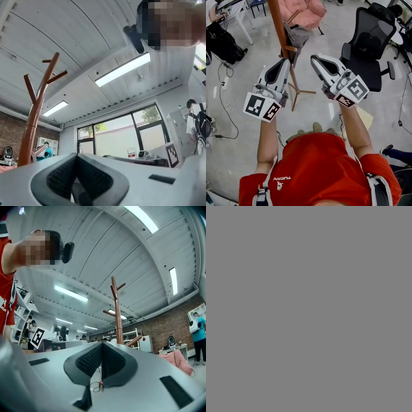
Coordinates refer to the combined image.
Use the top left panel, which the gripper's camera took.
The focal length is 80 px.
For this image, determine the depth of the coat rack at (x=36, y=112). 0.18 meters
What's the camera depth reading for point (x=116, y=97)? 2.90 meters
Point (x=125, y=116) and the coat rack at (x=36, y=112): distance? 3.25 meters
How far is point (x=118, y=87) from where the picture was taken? 2.51 meters
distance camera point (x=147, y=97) 2.84 meters
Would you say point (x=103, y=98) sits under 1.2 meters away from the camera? no
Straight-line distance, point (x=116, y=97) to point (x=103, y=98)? 0.45 meters
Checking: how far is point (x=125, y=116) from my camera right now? 3.20 meters
